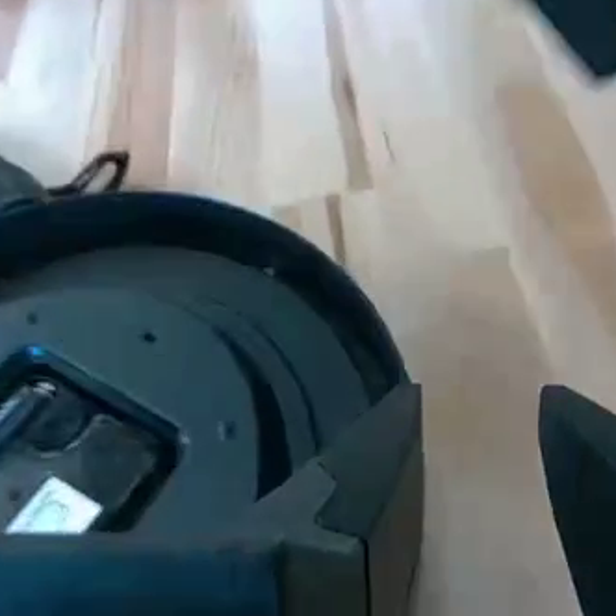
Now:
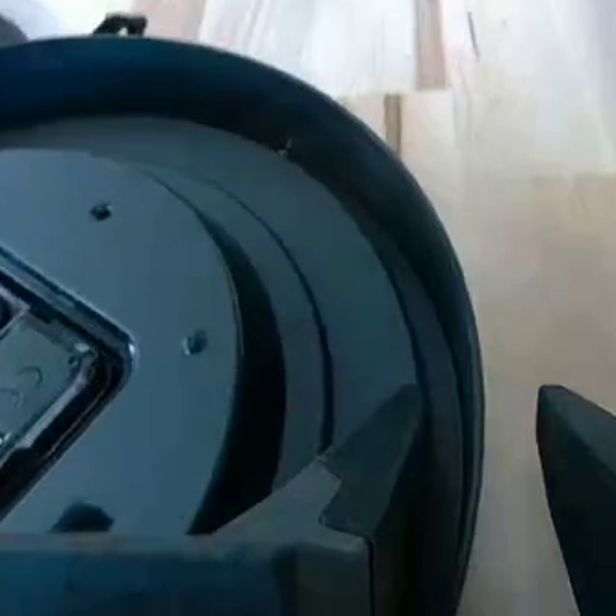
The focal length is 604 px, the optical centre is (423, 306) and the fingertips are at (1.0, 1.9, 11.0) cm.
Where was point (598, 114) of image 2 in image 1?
[486, 200]
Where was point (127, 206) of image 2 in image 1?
[167, 332]
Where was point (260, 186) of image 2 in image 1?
[251, 300]
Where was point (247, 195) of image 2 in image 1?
[244, 309]
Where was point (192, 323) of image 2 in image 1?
[223, 416]
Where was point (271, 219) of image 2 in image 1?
[264, 326]
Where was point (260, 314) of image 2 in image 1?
[268, 403]
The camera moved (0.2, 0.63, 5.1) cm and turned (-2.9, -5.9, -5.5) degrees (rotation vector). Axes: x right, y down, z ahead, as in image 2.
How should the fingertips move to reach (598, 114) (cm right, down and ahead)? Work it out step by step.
In image 1: (486, 200)
Lens distortion: small
Without the rotation = (486, 200) rotated by (2.9, 5.9, 5.5) degrees = (562, 176)
Parallax in y = 176 − 114 = 62 px
Pixels from centre = 176 − 306 = -130 px
Depth = (focal length × move down − pixels from centre × move ahead) ÷ parallax = (604 × 0.63 − (-130) × 5.1) ÷ 62 = (380.52 − (-663)) ÷ 62 = 1043.52 ÷ 62 = 16.8 cm
Right of the camera = (x − centre x) × depth ÷ focal length = (598 − 423) × 16.8 ÷ 604 = 4.9 cm
Down from the camera = (y − centre y) × depth ÷ focal length = (114 − 306) × 16.8 ÷ 604 = -5.3 cm
Offset = (right, down, depth) − fingertips = (4.9, -5.3, 16.8) − (1.0, 1.9, 11.0) = (3.9, -7.2, 5.8) cm
Between the fingers? no
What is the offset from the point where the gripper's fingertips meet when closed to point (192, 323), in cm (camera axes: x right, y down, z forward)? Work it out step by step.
In image 1: (223, 416)
Lens distortion: small
Without the rotation = (223, 416) rotated by (2.9, 5.9, 5.5) degrees = (283, 366)
Parallax in x = 283 − 192 = 91 px
Pixels from centre = 283 − 423 = -140 px
Depth = (focal length × move right − pixels from centre × move ahead) ÷ parallax = (604 × 0.2 − (-140) × 5.1) ÷ 91 = (120.8 − (-714)) ÷ 91 = 834.8 ÷ 91 = 9.2 cm
Right of the camera = (x − centre x) × depth ÷ focal length = (192 − 423) × 9.2 ÷ 604 = -3.5 cm
Down from the camera = (y − centre y) × depth ÷ focal length = (323 − 306) × 9.2 ÷ 604 = 0.3 cm
Offset = (right, down, depth) − fingertips = (-3.5, 0.3, 9.2) − (1.0, 1.9, 11.0) = (-4.5, -1.6, -1.8) cm
Between the fingers? no
